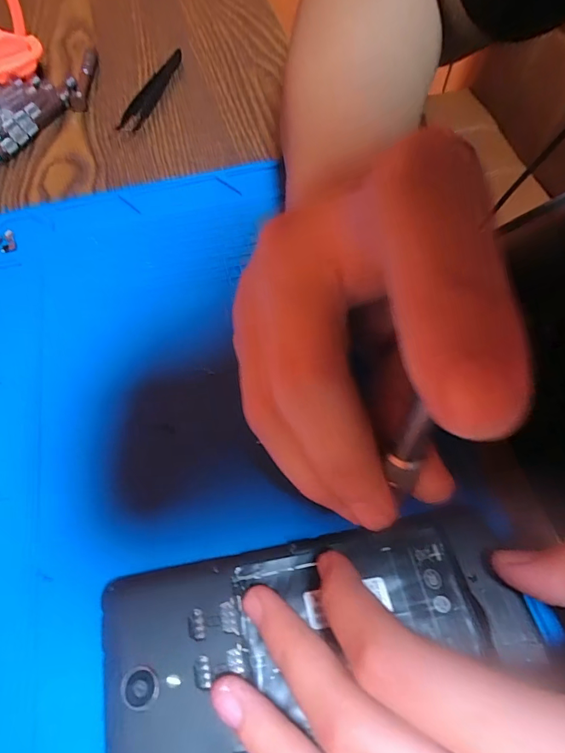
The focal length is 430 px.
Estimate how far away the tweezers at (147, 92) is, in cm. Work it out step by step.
Edges: (181, 49), (119, 131)
Physical size parallel to the image plane ≈ 7.9 cm
Apparent size = √((181 − 119)² + (131 − 49)²) = 103 px
Distance from the camera = focal length × physical size ÷ apparent size = 430 × 7.9 ÷ 103 = 33.0 cm
